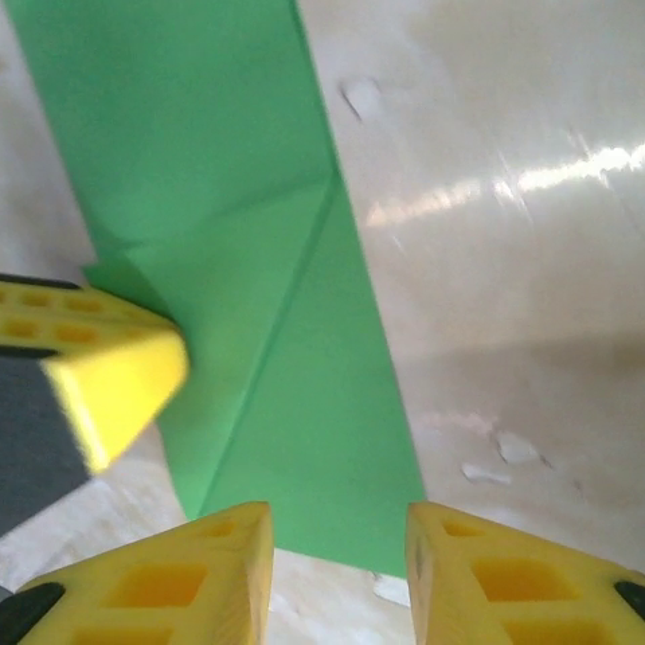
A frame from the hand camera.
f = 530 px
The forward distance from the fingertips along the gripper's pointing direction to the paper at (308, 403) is 4.2 cm.
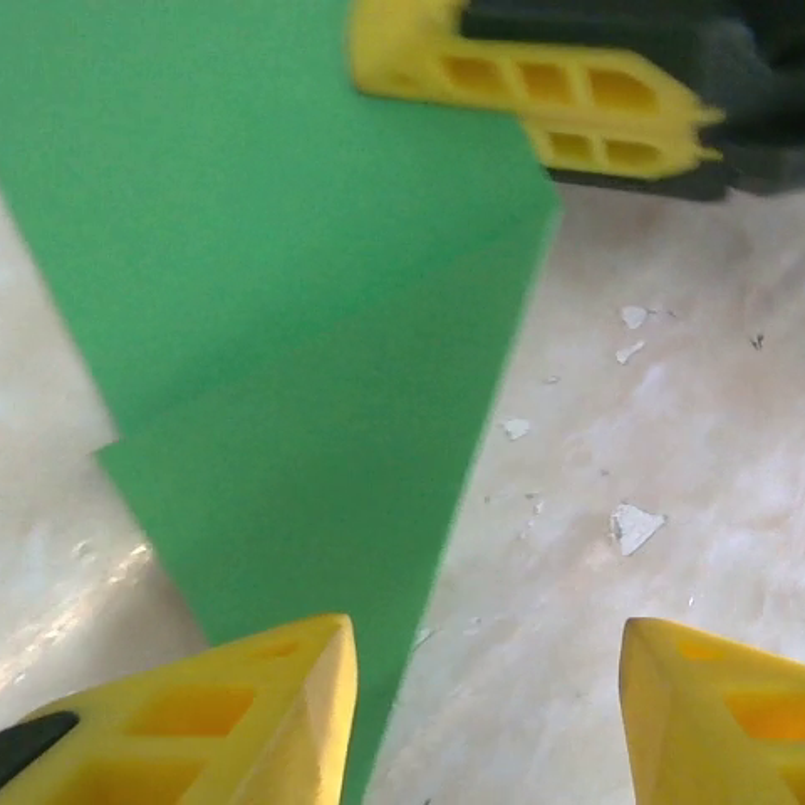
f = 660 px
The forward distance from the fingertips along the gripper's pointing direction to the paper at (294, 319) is 5.8 cm.
